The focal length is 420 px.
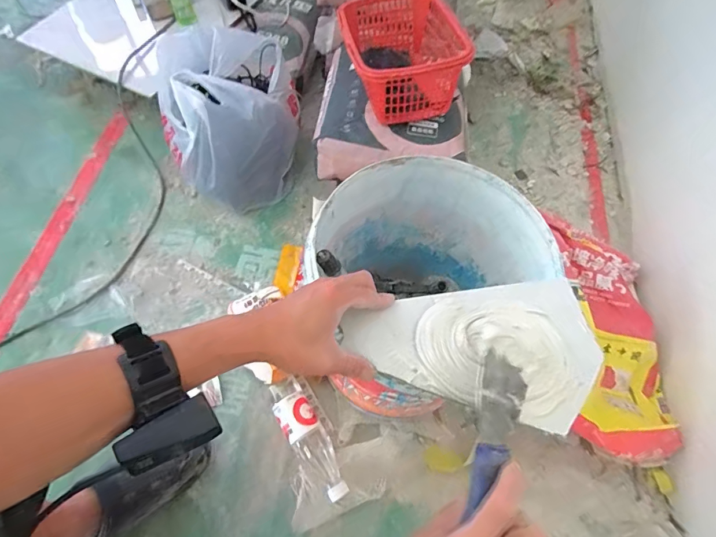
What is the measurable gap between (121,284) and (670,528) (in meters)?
1.035

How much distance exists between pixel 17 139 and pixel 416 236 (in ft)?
3.226

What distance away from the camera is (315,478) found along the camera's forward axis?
2.248ft

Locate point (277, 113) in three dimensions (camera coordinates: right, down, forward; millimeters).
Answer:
(-163, -314, 856)

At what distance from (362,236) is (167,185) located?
49.8 centimetres

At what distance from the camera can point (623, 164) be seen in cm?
106.4

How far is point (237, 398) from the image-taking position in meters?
0.743

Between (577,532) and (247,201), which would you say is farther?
(247,201)

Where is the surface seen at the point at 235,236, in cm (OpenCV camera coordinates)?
(-25.9, -6.8, 89.8)

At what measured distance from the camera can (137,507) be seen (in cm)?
61.5

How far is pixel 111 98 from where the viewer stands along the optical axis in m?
1.040

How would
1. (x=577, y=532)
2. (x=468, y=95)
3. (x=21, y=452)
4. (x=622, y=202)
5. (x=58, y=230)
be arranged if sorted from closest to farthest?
(x=21, y=452) < (x=577, y=532) < (x=58, y=230) < (x=622, y=202) < (x=468, y=95)

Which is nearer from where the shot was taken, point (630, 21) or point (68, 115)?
point (68, 115)

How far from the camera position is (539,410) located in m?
0.417

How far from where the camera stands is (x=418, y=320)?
0.452m

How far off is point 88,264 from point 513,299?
0.799 metres

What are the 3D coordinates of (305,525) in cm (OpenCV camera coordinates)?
(-8.1, 39.8, 65.5)

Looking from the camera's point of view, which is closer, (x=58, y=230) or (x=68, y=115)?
(x=58, y=230)

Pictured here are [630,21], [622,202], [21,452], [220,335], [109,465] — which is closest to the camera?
[21,452]

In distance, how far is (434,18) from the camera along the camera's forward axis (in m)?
0.855

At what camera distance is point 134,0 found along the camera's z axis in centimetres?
103.3

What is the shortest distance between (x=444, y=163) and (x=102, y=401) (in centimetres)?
48.0

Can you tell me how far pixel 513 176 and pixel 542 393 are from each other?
2.366ft
